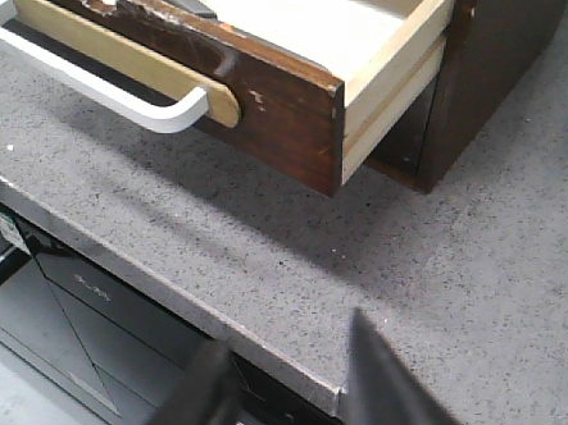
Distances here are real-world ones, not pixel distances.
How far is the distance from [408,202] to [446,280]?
0.237 feet

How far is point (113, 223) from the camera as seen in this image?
47.2 cm

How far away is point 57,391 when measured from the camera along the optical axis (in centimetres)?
132.2

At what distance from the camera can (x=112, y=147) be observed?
0.521 meters

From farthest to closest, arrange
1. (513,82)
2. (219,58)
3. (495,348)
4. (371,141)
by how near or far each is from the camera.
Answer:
(513,82) → (495,348) → (371,141) → (219,58)

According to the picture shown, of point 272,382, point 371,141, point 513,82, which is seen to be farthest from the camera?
point 513,82

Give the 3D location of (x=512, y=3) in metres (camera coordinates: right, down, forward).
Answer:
(0.148, -0.136, 0.413)

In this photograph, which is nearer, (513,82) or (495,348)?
(495,348)

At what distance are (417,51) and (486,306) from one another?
7.13 inches

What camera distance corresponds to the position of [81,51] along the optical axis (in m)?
0.385

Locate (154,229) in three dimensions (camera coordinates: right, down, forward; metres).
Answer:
(-0.096, 0.013, 0.467)

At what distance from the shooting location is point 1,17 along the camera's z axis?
38.9cm

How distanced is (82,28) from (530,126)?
0.364 m

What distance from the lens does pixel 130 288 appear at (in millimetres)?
531

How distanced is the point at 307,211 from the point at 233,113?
0.528ft

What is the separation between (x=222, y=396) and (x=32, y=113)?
0.504m

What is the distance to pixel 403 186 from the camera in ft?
1.606

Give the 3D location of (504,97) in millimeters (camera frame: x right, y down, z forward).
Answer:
(190, -99, 546)

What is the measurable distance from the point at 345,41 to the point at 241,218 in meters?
0.150

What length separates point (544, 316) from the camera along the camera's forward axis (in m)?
0.418

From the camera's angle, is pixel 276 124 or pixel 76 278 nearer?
pixel 276 124

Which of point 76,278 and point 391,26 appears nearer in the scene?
point 391,26

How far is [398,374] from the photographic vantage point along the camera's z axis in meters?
0.096
